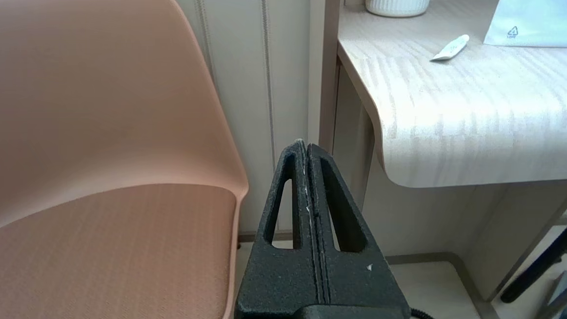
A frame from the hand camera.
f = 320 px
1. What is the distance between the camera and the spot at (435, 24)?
Roughly 16.4 inches from the viewpoint.
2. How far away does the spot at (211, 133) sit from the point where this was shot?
Roughly 20.8 inches.
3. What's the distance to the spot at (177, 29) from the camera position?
18.5 inches or so.
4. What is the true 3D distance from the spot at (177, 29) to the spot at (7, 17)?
Roughly 9.3 inches in a straight line.
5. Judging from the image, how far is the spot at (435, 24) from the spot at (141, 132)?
About 19.4 inches, straight-line.
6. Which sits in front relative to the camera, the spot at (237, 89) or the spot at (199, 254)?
The spot at (199, 254) is the nearer one.
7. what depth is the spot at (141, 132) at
Close to 22.2 inches.
